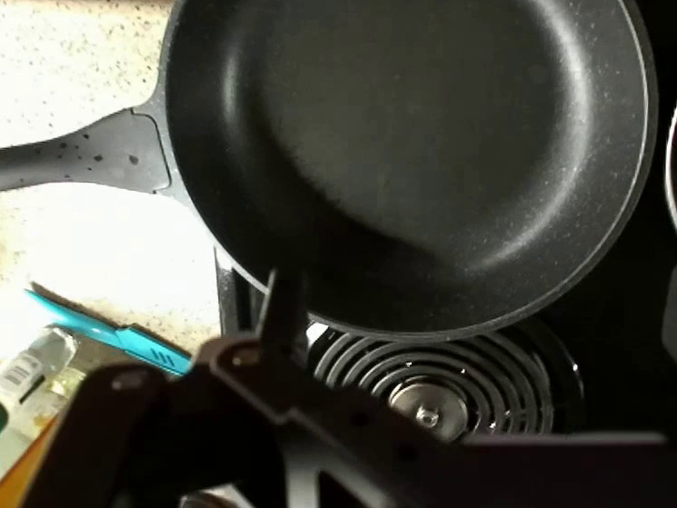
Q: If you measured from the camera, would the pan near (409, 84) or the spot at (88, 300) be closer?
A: pan near (409, 84)
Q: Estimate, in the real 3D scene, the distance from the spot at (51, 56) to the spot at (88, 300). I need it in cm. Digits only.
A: 21.8
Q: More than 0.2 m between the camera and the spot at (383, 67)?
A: yes
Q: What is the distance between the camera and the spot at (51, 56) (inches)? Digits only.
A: 20.0
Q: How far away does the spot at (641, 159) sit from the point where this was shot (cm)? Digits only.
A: 33.5
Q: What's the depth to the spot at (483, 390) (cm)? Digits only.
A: 50.3
